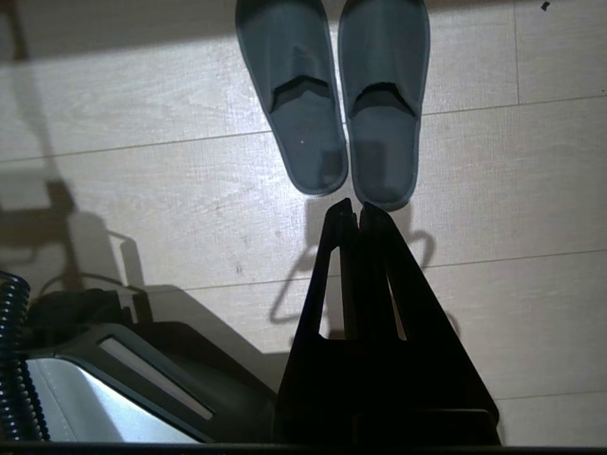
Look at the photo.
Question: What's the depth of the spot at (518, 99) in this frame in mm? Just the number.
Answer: 490

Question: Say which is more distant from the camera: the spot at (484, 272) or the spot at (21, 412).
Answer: spot at (484, 272)

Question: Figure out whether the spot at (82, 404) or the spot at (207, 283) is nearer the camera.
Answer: spot at (82, 404)

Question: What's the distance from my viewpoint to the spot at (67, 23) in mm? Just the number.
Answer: 524

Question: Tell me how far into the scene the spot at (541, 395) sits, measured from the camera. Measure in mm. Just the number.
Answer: 534

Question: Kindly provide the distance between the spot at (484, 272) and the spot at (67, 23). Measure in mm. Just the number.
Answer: 618

